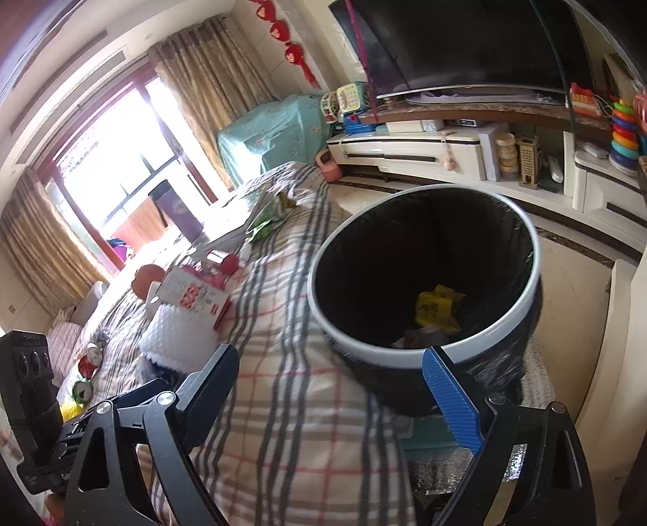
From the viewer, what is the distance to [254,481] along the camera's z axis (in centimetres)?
13.4

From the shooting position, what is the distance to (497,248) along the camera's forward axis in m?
0.217

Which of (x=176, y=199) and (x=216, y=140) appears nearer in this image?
(x=176, y=199)

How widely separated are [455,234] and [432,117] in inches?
37.09

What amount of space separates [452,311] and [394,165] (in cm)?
121.3

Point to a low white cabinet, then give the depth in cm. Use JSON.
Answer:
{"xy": [424, 150], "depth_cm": 101.8}

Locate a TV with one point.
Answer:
(465, 41)

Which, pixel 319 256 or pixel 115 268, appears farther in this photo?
pixel 115 268

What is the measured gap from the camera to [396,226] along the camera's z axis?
0.283 metres

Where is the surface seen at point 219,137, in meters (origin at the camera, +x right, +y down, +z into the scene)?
(-1.063, -1.366, 1.977)

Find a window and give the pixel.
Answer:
(113, 153)

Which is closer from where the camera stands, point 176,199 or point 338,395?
point 338,395

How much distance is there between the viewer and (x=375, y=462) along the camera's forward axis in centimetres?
13.4

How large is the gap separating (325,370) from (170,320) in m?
0.158

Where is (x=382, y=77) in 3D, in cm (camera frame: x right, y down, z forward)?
(31.4, -116.4, 107.3)

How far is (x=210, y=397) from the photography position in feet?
0.257

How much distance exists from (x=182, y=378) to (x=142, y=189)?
4189 millimetres

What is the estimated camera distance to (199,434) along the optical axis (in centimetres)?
6.5

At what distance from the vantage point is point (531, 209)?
0.741 m

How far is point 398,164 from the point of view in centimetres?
124.1
